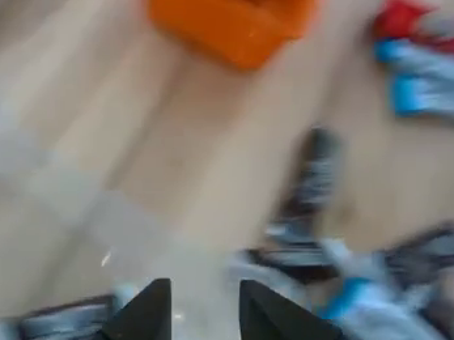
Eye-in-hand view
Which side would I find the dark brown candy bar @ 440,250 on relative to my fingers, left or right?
right
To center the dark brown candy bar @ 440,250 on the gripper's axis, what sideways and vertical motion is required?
right: 167 mm; down: 55 mm
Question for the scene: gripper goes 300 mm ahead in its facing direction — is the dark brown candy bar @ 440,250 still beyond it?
no
